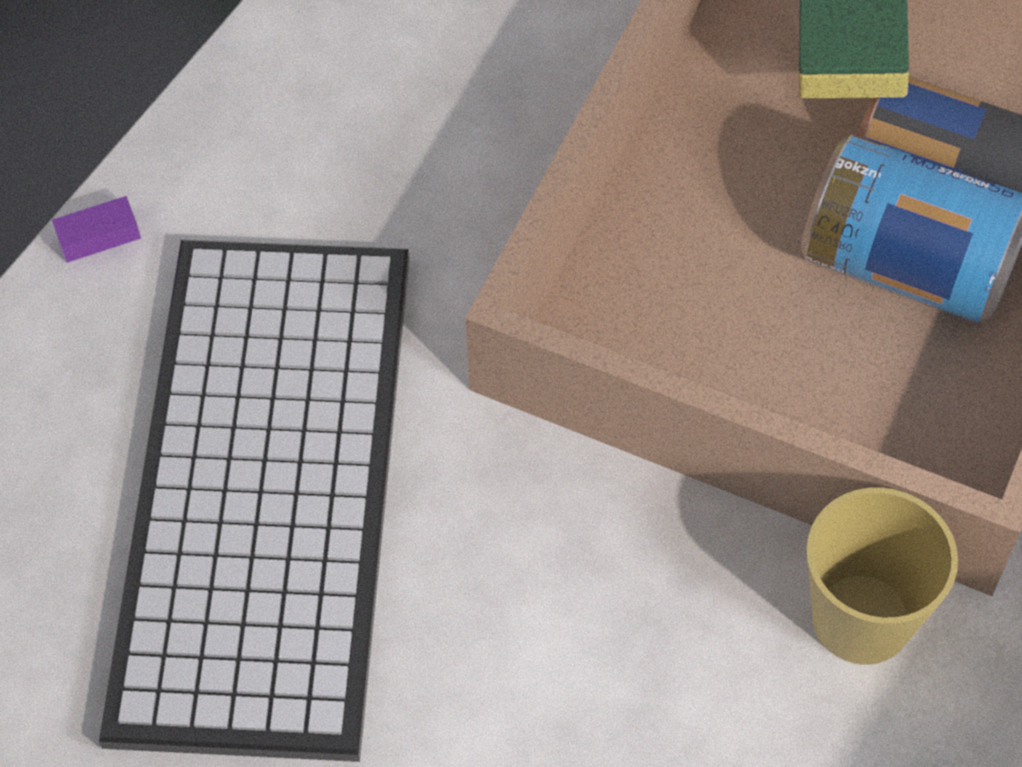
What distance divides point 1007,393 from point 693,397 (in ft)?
0.642

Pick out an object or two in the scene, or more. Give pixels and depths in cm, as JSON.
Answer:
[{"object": "keyboard", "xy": [261, 505], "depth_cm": 112.4}, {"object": "block", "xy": [96, 228], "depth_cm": 121.5}]

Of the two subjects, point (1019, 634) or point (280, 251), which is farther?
point (280, 251)

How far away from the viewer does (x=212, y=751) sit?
1067 mm

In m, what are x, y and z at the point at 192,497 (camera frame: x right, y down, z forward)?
(-0.168, 0.060, 1.127)

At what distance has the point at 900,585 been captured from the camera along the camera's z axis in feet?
3.613

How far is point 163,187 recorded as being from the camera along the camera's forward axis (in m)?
1.249

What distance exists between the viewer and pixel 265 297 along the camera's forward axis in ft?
3.901

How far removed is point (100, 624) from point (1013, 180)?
0.552 m

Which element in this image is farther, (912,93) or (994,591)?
(912,93)

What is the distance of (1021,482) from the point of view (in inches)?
41.69

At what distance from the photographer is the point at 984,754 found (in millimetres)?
1067

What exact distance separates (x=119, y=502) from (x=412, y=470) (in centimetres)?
15.8

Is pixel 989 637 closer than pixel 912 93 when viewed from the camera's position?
Yes

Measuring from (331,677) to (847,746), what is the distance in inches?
10.26

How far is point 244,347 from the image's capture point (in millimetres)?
1176

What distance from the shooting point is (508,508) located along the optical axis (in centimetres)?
114.0

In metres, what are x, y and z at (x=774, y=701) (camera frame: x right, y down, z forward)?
(0.133, 0.161, 1.083)
